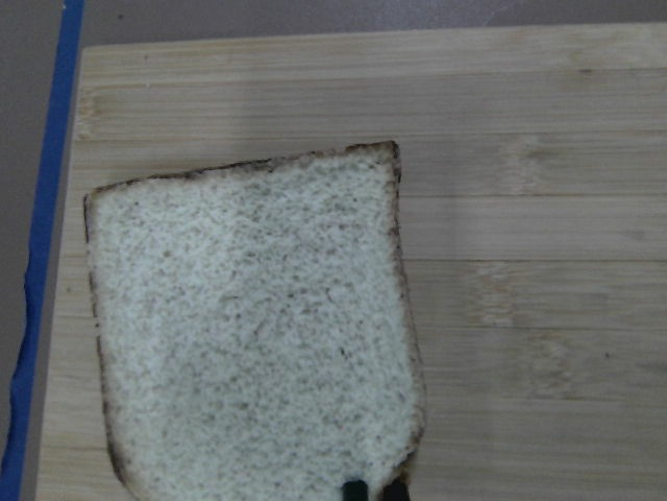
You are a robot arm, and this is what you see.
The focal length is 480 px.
Is the bread seen at (250, 323) less than 200 millimetres away from where the picture was taken? Answer yes or no.
Yes.
Quick one: depth of point (47, 67)?
210 millimetres.
Is it point (635, 336) or point (137, 152) that's closer to the camera?
Point (635, 336).
